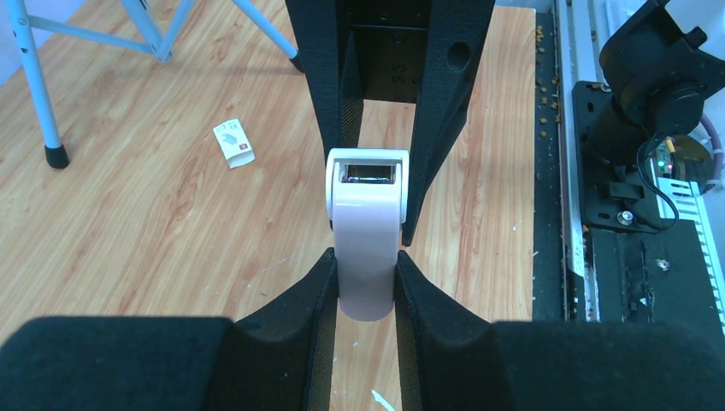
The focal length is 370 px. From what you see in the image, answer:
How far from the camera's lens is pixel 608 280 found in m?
0.334

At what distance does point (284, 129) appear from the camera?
0.441 metres

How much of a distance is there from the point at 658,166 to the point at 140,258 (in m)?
0.546

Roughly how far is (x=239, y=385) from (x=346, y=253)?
84 millimetres

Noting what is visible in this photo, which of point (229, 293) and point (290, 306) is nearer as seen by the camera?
point (290, 306)

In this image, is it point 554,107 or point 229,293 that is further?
point 554,107

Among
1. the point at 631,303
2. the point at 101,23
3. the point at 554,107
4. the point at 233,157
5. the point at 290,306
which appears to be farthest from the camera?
the point at 101,23

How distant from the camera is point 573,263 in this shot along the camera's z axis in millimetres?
346

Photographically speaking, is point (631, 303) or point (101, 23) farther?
point (101, 23)

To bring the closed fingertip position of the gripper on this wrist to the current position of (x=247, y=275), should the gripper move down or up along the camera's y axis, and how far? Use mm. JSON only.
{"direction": "down", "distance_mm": 45}

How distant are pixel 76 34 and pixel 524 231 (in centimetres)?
51.4

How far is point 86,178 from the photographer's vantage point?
419 millimetres

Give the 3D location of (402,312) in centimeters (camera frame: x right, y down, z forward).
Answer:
(0.9, 2.9, 10.5)

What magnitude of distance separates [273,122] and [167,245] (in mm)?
184

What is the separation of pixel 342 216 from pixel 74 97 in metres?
0.551

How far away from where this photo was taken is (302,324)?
0.239ft

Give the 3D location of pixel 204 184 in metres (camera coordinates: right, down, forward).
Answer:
(-0.182, -0.027, 0.407)

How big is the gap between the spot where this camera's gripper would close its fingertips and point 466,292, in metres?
0.214

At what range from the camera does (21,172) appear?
426 mm

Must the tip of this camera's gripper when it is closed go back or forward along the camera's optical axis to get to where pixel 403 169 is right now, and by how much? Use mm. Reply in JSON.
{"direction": "back", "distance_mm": 29}

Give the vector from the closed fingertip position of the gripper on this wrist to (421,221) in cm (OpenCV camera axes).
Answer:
(5.4, -0.6, 22.3)

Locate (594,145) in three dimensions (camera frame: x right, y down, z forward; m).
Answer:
(0.236, -0.066, 0.383)

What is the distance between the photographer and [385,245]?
0.124 m

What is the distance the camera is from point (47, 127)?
1.296 feet

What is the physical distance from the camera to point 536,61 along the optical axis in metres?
0.488

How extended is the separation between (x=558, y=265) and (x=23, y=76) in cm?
72.2

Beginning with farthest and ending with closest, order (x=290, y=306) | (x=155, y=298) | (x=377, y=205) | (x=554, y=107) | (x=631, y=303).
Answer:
(x=554, y=107)
(x=155, y=298)
(x=631, y=303)
(x=377, y=205)
(x=290, y=306)
